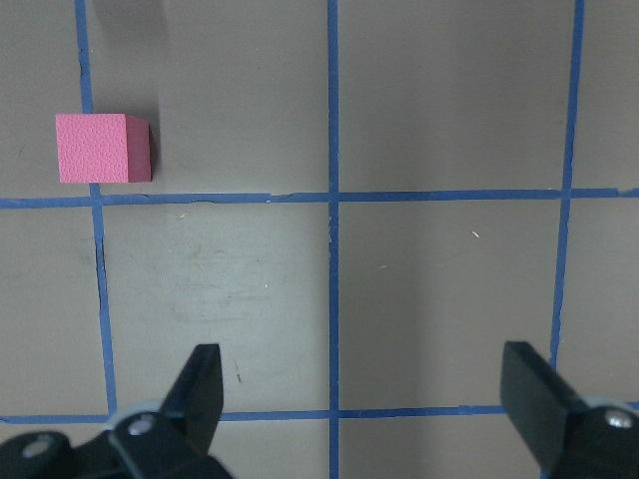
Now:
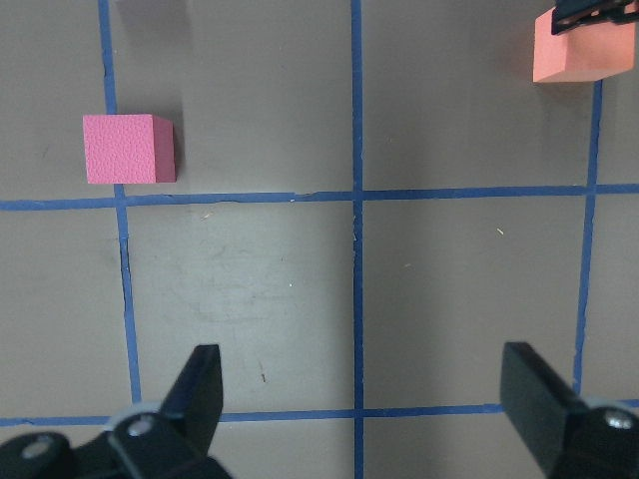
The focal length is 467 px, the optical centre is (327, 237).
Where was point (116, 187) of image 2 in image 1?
[91, 186]
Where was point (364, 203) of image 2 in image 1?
[340, 204]
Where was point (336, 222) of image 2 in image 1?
[312, 223]
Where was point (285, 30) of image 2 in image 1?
[261, 31]
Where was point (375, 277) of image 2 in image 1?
[351, 279]
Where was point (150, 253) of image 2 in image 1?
[125, 253]
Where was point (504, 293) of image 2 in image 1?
[479, 296]
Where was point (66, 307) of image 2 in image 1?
[41, 306]
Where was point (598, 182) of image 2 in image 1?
[573, 186]
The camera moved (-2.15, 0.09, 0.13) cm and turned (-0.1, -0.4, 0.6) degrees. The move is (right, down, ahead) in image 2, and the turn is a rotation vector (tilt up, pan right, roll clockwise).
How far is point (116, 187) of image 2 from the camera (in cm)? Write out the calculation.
Same point in image 1: (91, 186)
Lens distortion: small
With the camera's turn undone = (91, 186) rotated by (0.1, 0.4, -0.6) degrees = (95, 188)
Disparity in x = 95 - 116 = -21 px
Pixels from centre = 95 - 327 = -232 px
Depth = (focal length * move right - pixels from centre * move ahead) / disparity = (467 * (-2.15) - (-232) * 0.13) / (-21) = (-1004.05 - (-30.16)) / (-21) = -973.89 / (-21) = 46.4 cm
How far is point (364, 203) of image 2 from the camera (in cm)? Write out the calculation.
Same point in image 1: (340, 204)
Lens distortion: small
With the camera's turn undone = (340, 204) rotated by (0.1, 0.4, -0.6) degrees = (343, 203)
Disparity in x = 343 - 364 = -21 px
Pixels from centre = 343 - 327 = 16 px
Depth = (focal length * move right - pixels from centre * move ahead) / disparity = (467 * (-2.15) - 16 * 0.13) / (-21) = (-1004.05 - 2.08) / (-21) = -1006.13 / (-21) = 47.9 cm
